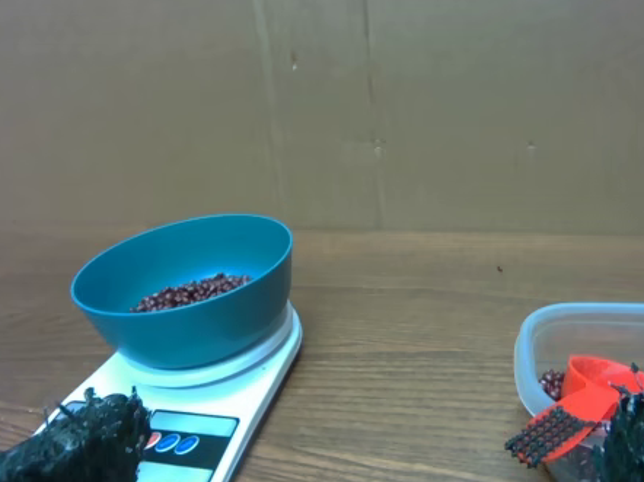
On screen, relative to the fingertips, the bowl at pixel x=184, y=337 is higher.
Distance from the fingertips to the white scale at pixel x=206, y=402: 11.2 inches.
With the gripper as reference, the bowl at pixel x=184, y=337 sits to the left.
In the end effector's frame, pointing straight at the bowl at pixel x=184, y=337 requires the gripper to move down.
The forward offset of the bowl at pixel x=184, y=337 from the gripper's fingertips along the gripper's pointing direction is 7.5 inches.
